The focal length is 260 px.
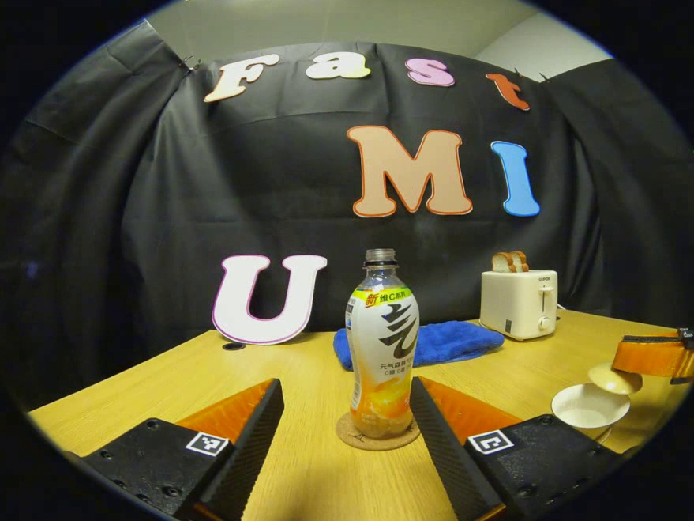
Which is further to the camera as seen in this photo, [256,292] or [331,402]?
[256,292]

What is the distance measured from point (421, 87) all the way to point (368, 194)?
22.34 inches

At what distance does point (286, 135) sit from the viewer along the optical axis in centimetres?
64.9

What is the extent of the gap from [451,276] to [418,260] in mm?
113

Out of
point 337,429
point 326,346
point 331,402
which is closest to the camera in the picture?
point 337,429

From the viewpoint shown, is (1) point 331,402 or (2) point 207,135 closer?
(1) point 331,402

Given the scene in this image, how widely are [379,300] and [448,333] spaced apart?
12.75 inches

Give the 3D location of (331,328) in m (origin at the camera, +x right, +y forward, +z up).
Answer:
(-0.040, 0.646, -0.204)

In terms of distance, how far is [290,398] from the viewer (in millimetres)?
280

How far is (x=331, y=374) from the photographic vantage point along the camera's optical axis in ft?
1.195

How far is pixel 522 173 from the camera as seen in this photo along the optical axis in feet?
2.251

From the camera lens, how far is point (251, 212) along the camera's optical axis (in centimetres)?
64.6

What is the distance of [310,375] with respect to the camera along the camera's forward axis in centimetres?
35.8

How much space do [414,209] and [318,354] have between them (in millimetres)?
481

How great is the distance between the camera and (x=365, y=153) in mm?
649

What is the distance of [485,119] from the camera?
70.2cm

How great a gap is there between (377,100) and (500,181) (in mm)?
506

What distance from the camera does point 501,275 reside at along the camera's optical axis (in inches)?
18.94

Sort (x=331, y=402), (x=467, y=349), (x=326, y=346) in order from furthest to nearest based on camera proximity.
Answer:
(x=326, y=346) → (x=467, y=349) → (x=331, y=402)

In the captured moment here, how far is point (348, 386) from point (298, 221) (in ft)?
1.568

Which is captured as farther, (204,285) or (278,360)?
(204,285)

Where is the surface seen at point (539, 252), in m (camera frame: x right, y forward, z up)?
(0.647, 0.670, 0.039)

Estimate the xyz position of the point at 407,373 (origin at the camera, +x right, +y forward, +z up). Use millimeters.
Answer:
(51, 190, -108)
